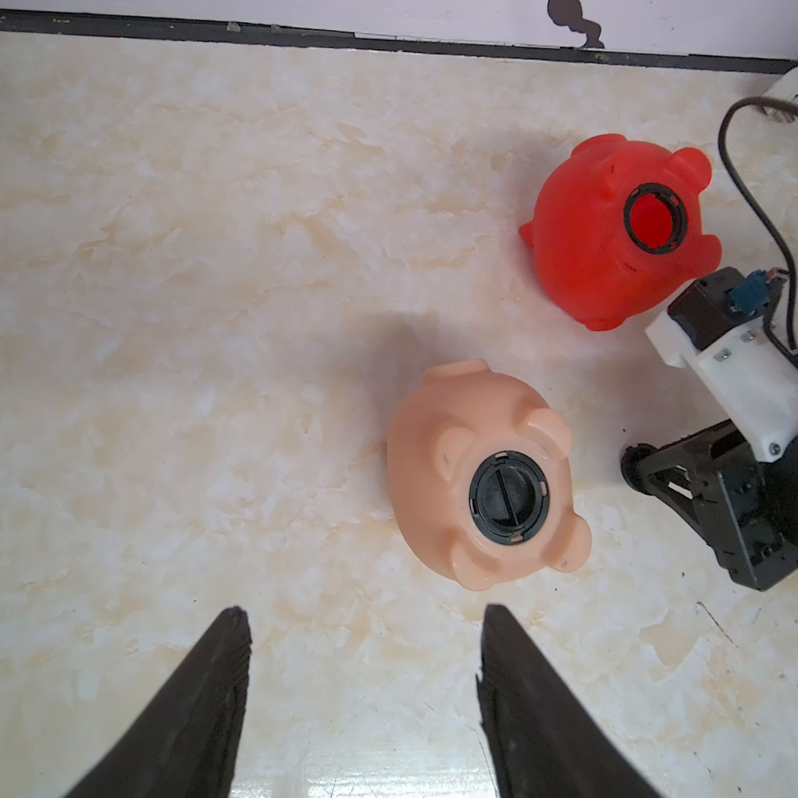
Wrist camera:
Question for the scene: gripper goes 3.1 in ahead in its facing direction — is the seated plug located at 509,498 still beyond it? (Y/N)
Y
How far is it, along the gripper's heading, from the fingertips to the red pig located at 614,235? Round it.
around 23 cm
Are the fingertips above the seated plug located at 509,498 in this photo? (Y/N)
N
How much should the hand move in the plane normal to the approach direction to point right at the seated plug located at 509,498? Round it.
right: 8 cm, then down: 6 cm
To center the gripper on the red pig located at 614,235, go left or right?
right
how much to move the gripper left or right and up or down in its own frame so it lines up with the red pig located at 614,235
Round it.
right: 16 cm, then up: 4 cm
